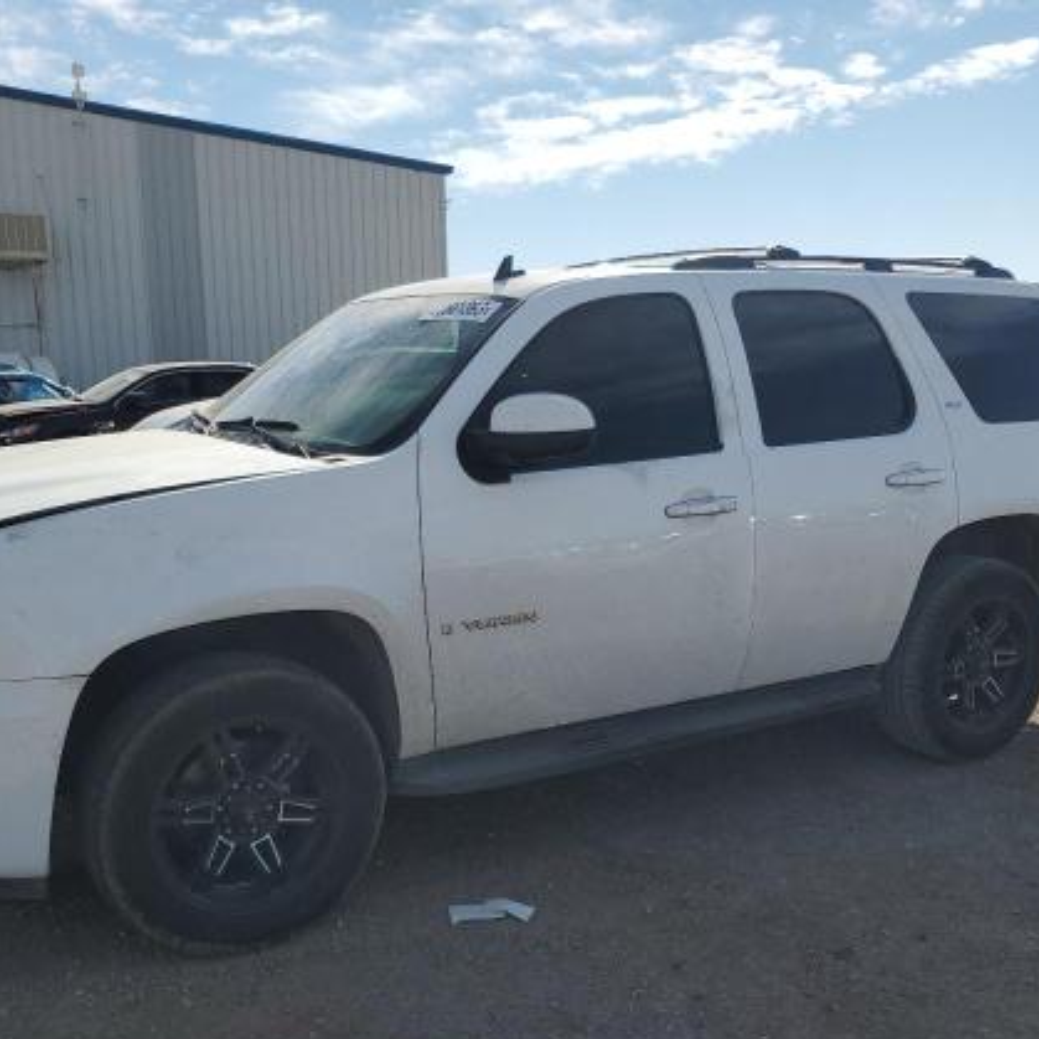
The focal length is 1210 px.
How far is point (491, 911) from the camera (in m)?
3.69
